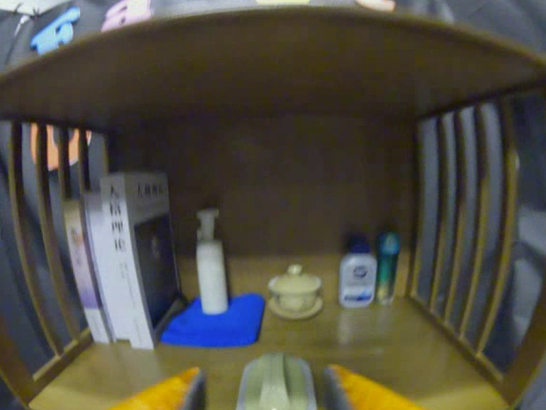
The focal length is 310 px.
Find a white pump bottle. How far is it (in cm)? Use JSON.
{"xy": [211, 262], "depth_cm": 48.1}
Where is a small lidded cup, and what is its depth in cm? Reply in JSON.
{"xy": [295, 290], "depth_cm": 45.7}
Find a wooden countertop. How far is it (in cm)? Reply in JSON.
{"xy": [405, 361], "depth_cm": 33.6}
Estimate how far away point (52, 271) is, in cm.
32.7
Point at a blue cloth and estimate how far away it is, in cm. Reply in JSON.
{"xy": [217, 323], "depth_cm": 43.3}
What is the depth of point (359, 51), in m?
0.198
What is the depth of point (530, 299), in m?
0.620
